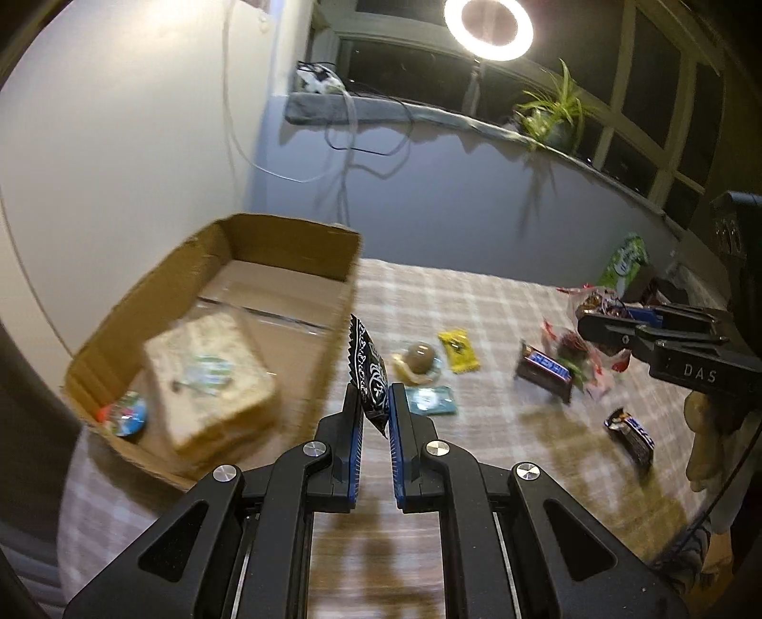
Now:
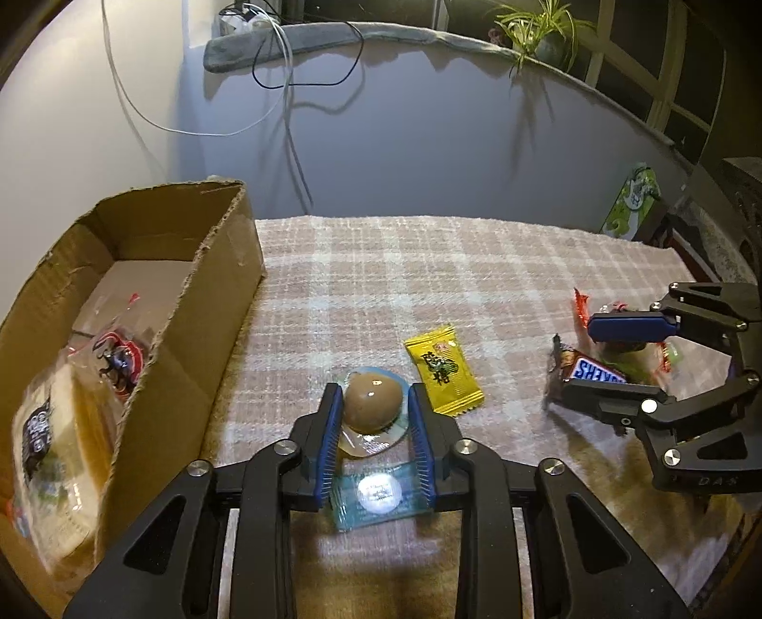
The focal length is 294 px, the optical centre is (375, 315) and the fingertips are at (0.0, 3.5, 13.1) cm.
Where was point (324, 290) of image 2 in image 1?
[392, 303]
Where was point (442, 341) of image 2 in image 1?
[458, 335]
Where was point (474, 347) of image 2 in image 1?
[476, 343]
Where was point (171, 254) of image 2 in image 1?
[287, 265]
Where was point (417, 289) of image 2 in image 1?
[444, 310]
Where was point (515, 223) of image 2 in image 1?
[509, 280]
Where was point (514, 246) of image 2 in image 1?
[504, 293]
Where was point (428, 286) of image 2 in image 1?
[450, 309]
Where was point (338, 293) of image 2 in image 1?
[401, 306]
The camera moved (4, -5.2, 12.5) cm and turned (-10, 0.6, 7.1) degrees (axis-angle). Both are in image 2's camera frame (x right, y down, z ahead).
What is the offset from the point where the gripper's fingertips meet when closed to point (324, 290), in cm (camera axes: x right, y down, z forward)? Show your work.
In image 1: (392, 303)
Lens distortion: small
Without the rotation = (392, 303) rotated by (10, -0.6, -7.1) degrees = (384, 249)
Shift in x = 384 − 324 = 60 px
Pixels from centre = 384 − 375 = 9 px
Depth = (focal length × move right − pixels from centre × move ahead) ÷ shift = (294 × 4 − 9 × 12.5) ÷ 60 = (1176 − 112.5) ÷ 60 = 1063.5 ÷ 60 = 17.7 cm
Right of the camera = (x − centre x) × depth ÷ focal length = (324 − 375) × 17.7 ÷ 294 = -3.1 cm
Down from the camera = (y − centre y) × depth ÷ focal length = (290 − 315) × 17.7 ÷ 294 = -1.5 cm
Offset = (right, down, depth) − fingertips = (-3.1, -1.5, 17.7) − (0.0, 3.5, 13.1) = (-3.1, -5.0, 4.6) cm
Between the fingers? no
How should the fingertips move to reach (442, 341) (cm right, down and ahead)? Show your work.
In image 1: (458, 335)
Lens distortion: small
Without the rotation = (458, 335) rotated by (10, -0.6, -7.1) degrees = (454, 273)
Shift in y = 273 − 341 = -68 px
Pixels from centre = 273 − 315 = -42 px
Depth = (focal length × move down − pixels from centre × move ahead) ÷ shift = (294 × (-5.2) − (-42) × 12.5) ÷ (-68) = (-1528.8 − (-525)) ÷ (-68) = -1003.8 ÷ (-68) = 14.8 cm
Right of the camera = (x − centre x) × depth ÷ focal length = (442 − 375) × 14.8 ÷ 294 = 3.4 cm
Down from the camera = (y − centre y) × depth ÷ focal length = (341 − 315) × 14.8 ÷ 294 = 1.3 cm
Offset = (right, down, depth) − fingertips = (3.4, 1.3, 14.8) − (0.0, 3.5, 13.1) = (3.4, -2.2, 1.7) cm
Between the fingers? no
